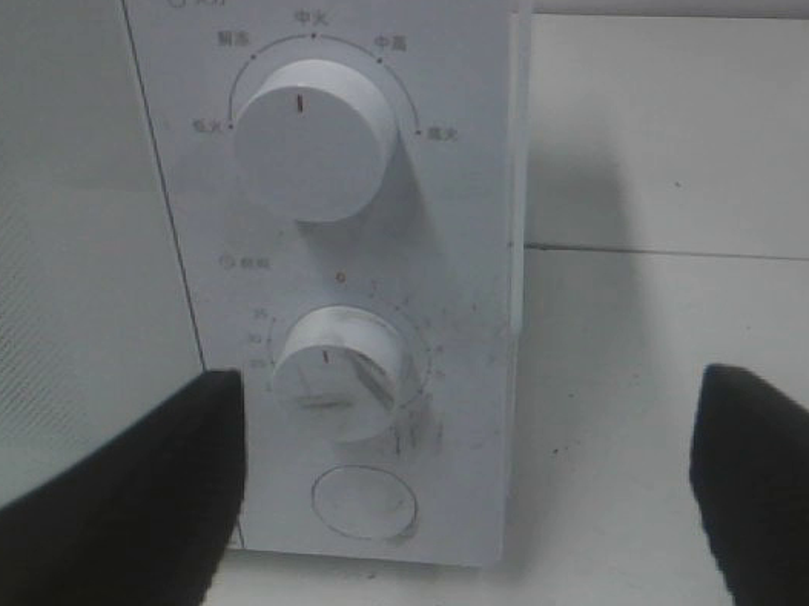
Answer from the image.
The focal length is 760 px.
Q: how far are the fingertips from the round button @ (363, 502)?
6.2 inches.
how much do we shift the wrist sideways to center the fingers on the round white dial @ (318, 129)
Left: 1.3 inches.
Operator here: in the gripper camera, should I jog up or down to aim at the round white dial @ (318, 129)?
Up.
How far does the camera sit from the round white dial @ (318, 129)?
7.0 inches.
